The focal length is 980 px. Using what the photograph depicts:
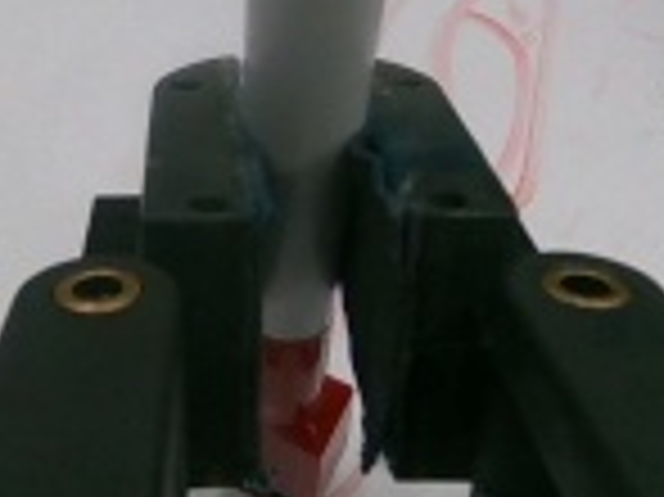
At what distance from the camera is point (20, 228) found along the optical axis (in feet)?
0.54

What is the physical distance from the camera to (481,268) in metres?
0.08

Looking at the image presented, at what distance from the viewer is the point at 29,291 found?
0.07 metres

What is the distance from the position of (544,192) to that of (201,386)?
0.11 m

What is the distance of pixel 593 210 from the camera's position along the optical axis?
176 mm

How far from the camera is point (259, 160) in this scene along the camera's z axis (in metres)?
0.09

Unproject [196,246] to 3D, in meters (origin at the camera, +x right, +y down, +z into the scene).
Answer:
(-0.011, 0.000, 0.080)

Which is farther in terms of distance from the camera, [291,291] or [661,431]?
[291,291]

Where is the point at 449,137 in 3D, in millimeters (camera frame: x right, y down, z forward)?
(11, -11, 96)

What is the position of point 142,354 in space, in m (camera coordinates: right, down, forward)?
(-0.013, 0.007, 0.068)

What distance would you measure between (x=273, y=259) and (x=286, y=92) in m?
0.02

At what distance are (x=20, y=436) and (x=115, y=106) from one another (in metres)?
0.13

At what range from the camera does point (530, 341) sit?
0.240ft

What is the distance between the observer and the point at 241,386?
8.2cm

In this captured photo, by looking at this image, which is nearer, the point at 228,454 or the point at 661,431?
the point at 661,431

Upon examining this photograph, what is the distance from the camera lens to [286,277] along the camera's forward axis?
10.3 cm

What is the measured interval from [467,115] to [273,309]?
9.3 centimetres

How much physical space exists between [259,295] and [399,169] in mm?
18

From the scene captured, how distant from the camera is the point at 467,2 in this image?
0.682 feet
